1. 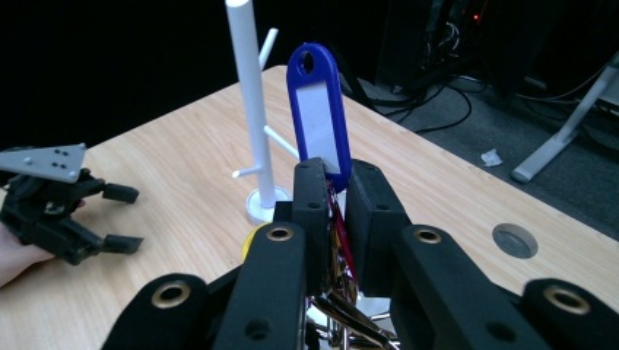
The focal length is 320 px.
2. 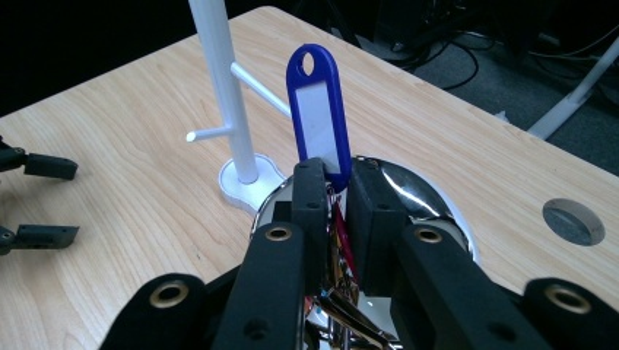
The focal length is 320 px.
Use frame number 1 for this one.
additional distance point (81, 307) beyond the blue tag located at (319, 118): 9 inches
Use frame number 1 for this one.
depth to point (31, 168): 11 inches
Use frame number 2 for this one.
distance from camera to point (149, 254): 11 inches
